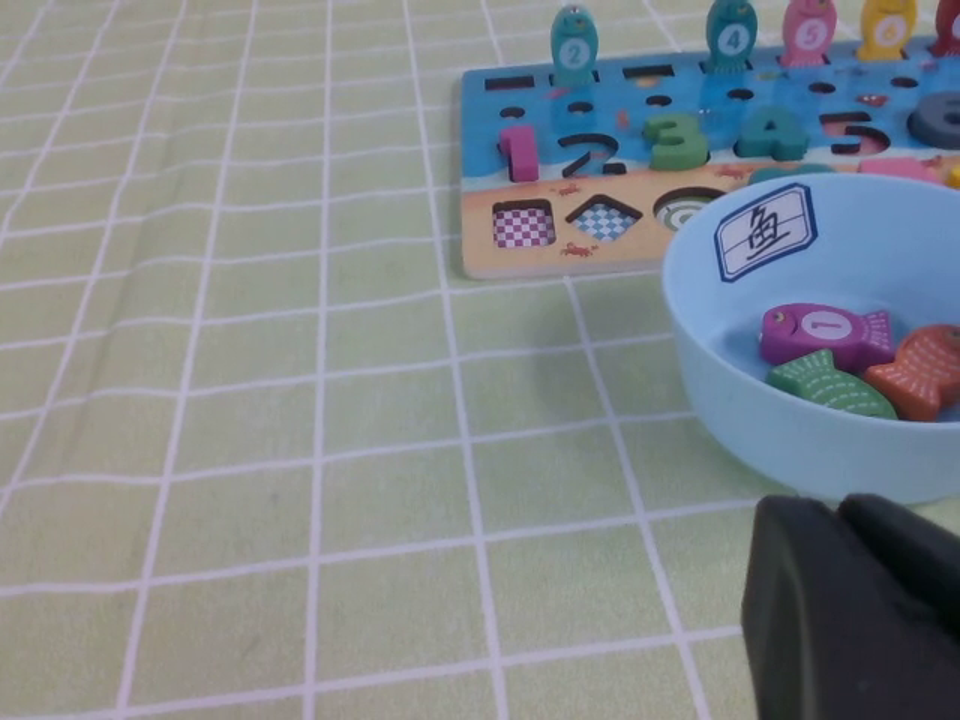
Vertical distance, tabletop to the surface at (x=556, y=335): 0 centimeters.
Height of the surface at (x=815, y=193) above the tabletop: 4 centimeters.
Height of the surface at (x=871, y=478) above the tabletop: 2 centimeters.
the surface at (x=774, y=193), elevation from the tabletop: 4 centimeters.
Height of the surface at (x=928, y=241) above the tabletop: 3 centimeters.
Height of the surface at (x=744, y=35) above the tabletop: 2 centimeters.
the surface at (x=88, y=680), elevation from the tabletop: 0 centimeters.
